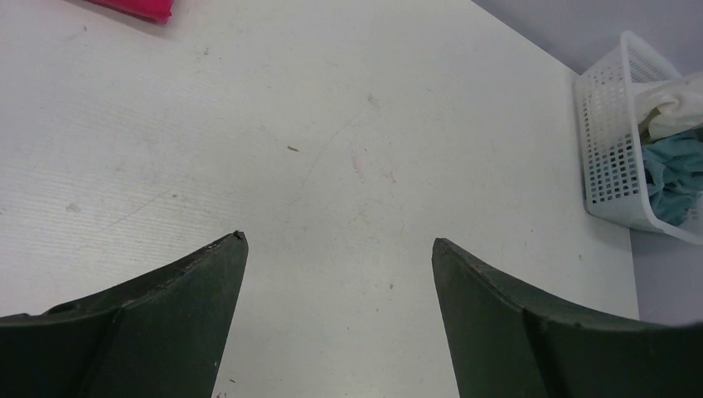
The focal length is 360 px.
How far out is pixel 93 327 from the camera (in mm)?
64

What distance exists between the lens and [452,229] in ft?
1.536

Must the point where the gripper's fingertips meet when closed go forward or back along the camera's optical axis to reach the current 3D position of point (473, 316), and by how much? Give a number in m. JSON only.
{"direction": "back", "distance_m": 0.049}

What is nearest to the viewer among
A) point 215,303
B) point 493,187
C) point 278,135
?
point 215,303

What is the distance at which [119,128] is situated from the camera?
0.301 metres

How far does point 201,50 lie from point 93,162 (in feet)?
0.477

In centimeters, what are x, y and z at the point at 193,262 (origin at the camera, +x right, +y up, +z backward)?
(-4.8, -1.8, -10.9)

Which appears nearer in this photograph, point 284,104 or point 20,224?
point 20,224

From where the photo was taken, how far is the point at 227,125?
34.8cm

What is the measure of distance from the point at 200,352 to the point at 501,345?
8.6cm

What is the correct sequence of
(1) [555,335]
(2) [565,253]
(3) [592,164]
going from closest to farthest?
(1) [555,335] < (2) [565,253] < (3) [592,164]

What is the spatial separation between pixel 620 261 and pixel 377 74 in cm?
58.9

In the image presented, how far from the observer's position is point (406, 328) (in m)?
0.403

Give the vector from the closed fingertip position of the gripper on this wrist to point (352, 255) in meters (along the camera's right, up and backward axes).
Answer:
(0.009, -0.039, -0.238)

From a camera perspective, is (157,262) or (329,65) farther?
(329,65)

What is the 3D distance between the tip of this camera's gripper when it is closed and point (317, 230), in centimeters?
22.5

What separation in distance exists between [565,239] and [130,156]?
626 mm

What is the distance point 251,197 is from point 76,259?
145 millimetres

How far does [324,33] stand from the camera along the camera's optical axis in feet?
1.403

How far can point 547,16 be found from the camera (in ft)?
2.054

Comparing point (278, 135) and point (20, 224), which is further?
point (278, 135)

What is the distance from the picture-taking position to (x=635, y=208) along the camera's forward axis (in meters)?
0.558

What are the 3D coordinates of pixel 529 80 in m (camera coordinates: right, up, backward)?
(0.319, 0.218, -0.631)

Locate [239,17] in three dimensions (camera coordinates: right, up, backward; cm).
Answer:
(-11.6, 19.6, -37.6)

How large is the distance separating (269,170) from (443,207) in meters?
0.233

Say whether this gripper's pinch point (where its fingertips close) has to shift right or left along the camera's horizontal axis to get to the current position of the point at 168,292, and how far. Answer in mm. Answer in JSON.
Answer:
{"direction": "left", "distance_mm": 41}

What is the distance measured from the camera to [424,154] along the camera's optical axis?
0.471m
